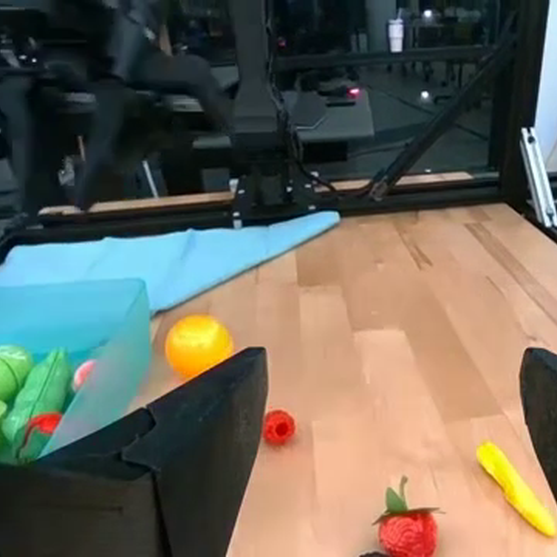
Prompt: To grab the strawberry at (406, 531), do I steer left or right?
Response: right

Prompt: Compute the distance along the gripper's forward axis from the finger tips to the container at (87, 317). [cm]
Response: 31.5 centimetres

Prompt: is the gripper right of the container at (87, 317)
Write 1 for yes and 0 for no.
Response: 1

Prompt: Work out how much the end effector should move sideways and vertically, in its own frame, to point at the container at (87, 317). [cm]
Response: left 25.0 centimetres, down 12.7 centimetres

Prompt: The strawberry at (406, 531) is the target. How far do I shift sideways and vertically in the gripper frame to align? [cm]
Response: right 1.9 centimetres, down 15.8 centimetres

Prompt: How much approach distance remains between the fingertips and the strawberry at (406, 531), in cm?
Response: 10.7 centimetres

